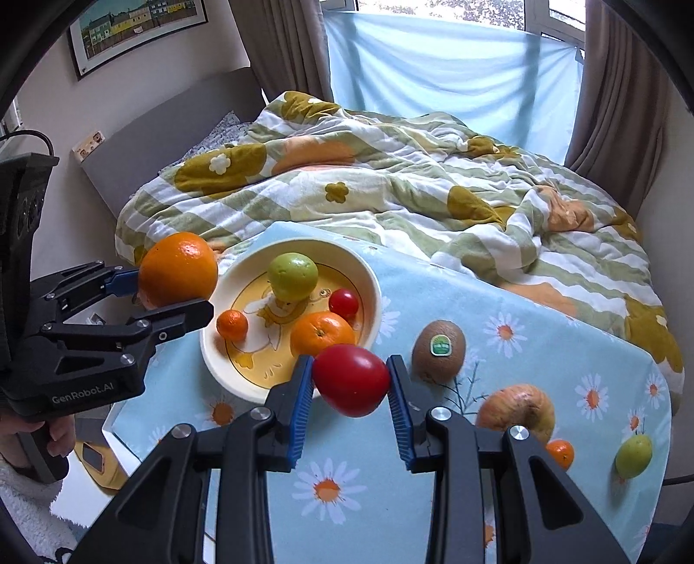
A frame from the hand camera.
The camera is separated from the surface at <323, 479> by 7.8 in.
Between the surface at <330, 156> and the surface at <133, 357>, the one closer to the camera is the surface at <133, 357>.
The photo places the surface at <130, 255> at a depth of 29.9 in.
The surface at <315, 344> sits 8.7 in from the camera.
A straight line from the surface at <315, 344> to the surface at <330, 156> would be 28.8 in long.
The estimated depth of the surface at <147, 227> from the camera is 27.9 in.
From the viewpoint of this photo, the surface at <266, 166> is 29.9 in away.
